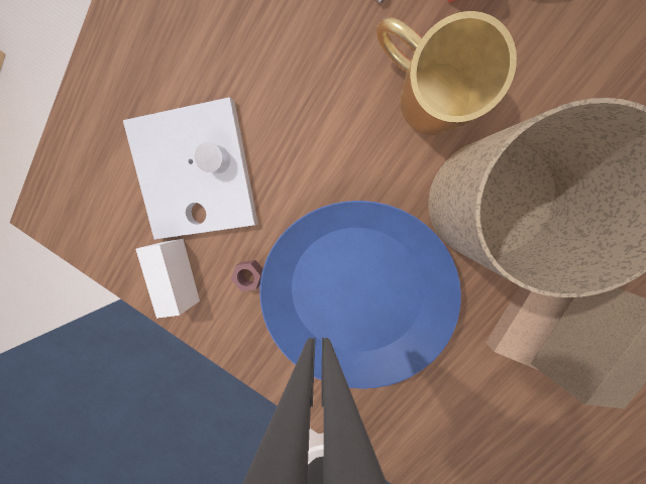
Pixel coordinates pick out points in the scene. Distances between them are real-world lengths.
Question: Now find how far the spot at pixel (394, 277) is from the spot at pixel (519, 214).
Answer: 6 inches.

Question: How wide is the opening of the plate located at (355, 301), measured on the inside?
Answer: 8 inches.

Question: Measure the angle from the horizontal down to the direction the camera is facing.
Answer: 78°.

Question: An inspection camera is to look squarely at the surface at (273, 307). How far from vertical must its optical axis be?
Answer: 41°.

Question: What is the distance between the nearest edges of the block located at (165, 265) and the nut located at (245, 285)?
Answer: 2 inches.

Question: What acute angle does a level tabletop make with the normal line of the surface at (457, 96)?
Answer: 90°.

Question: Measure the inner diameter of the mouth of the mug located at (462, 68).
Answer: 3 inches.

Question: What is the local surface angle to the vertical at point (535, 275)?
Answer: 0°.

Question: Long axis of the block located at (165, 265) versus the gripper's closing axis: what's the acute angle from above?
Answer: 80°.

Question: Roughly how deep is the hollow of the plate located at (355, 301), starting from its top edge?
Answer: 1 inch.

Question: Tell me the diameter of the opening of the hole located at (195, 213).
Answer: 1 inch.

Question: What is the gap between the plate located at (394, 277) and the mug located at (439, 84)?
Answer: 3 inches.

